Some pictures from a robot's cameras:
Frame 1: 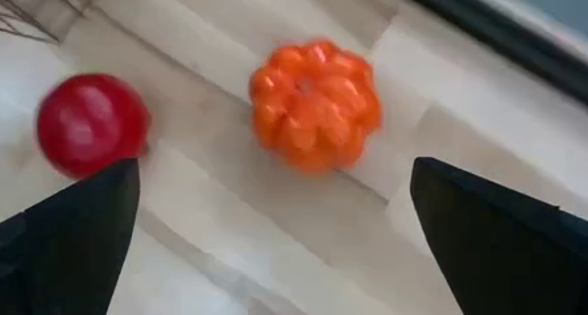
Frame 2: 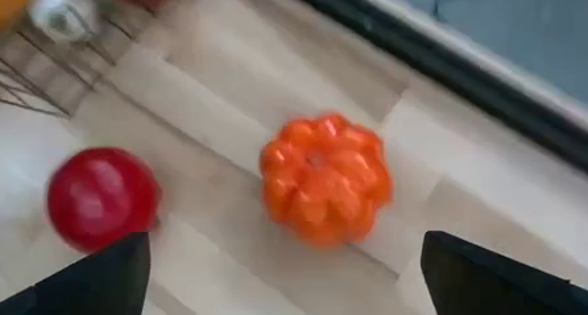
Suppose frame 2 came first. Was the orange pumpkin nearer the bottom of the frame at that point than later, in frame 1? yes
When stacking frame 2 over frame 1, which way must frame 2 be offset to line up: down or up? up
